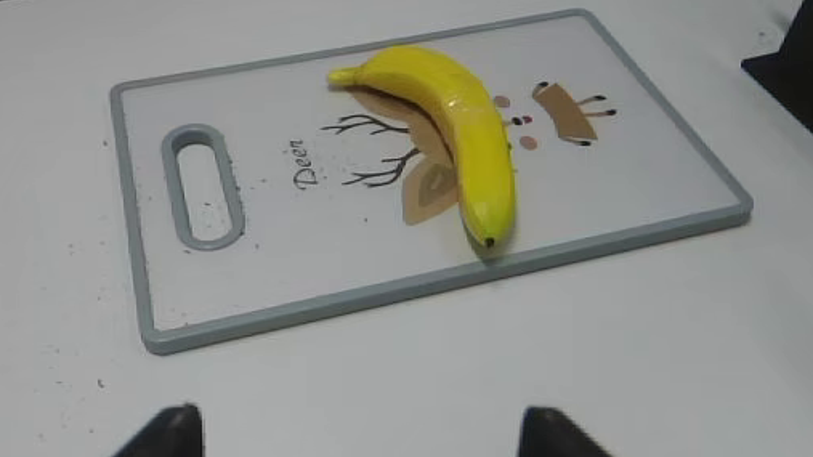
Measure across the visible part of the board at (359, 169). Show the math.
Real size ≈ 36.2 cm
Opposite edges: (127, 222), (665, 101)
Size in pixels = √((665 - 127)² + (222 - 101)²) = 551 px
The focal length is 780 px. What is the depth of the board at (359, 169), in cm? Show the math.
Depth = focal length × real size / size in pixels = 780 × 36.2 / 551 = 51.2 cm
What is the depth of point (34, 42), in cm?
58.2
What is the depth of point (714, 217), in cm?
46.6
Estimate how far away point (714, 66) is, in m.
0.571
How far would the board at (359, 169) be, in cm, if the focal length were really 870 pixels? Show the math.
Depth = focal length × real size / size in pixels = 870 × 36.2 / 551 = 57.2 cm
